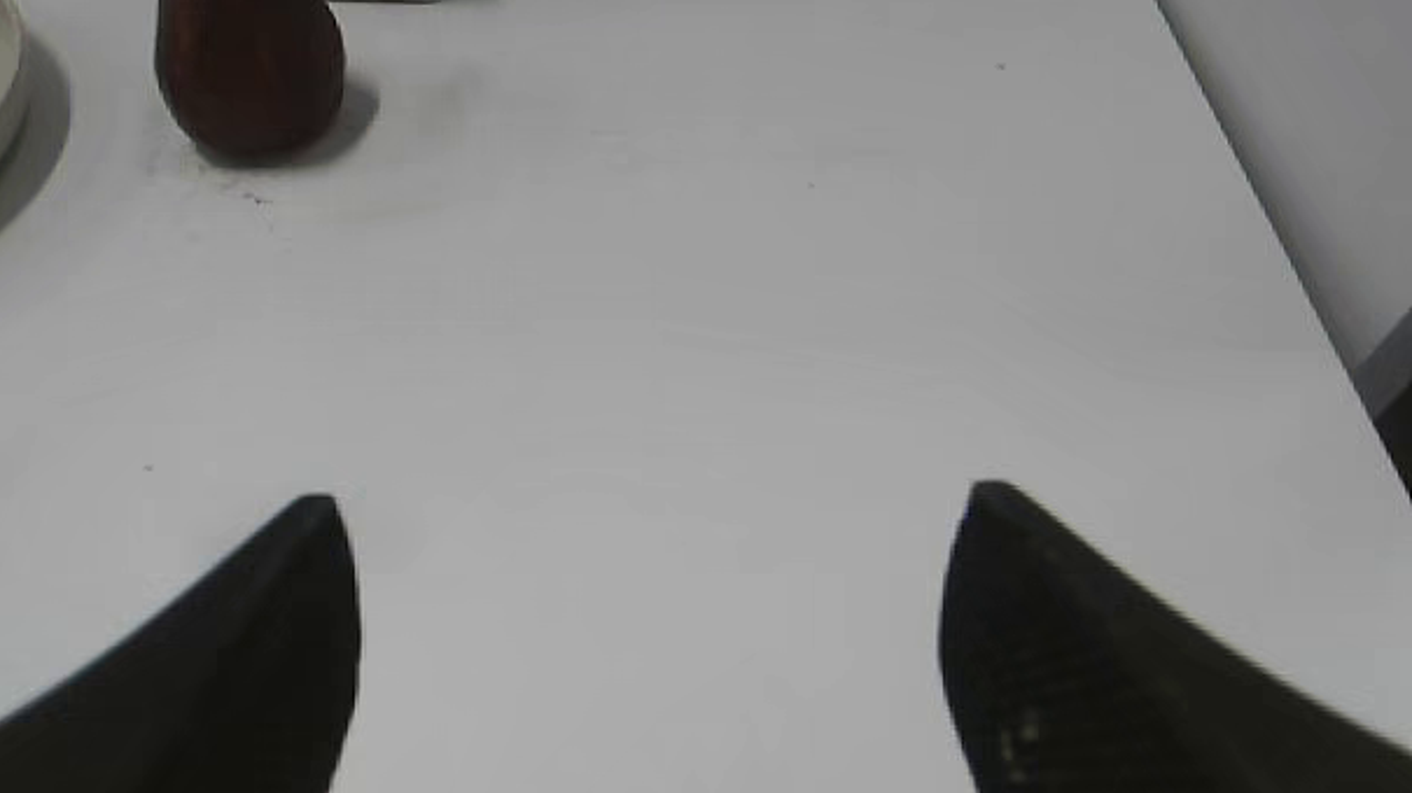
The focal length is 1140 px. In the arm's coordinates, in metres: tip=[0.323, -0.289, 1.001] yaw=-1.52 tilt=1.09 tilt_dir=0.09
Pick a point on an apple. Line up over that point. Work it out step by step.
Apple: at (248, 43)
Where the gripper would land: below the image
Error right in the image ≈ -0.160 m
Error up in the image ≈ 0.303 m
Image right, in the arm's axes = (cos(yaw), sin(yaw)) = (cos(-1.52), sin(-1.52)) = (0.051, -0.999)
Image up, in the arm's axes = (-sin(yaw), cos(yaw)) = (0.999, 0.051)
Move = error right × image right + error up × image up = -0.160 × (0.051, -0.999) + 0.303 × (0.999, 0.051) = (0.295, 0.175) m
Target = tip + move = (0.323, -0.289) + (0.295, 0.175) = (0.618, -0.114) m
Length of the move = √(0.295² + 0.175²) = 0.343 m
Lined up to begin with (within 0.02 m)? 0.343 ≥ 0.02, so no
